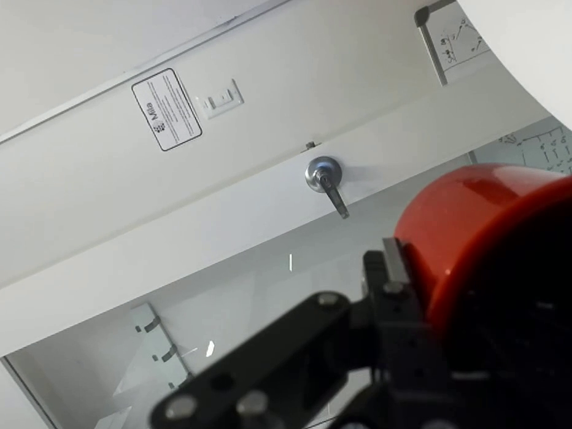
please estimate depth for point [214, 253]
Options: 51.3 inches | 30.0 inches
51.3 inches
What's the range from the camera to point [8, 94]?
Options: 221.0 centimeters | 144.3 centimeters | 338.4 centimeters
144.3 centimeters
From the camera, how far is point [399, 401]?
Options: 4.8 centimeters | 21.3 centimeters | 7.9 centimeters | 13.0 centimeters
7.9 centimeters
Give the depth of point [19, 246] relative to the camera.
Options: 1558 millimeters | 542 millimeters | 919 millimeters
1558 millimeters
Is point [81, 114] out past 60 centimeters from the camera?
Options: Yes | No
Yes
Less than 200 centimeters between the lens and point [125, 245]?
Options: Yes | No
Yes
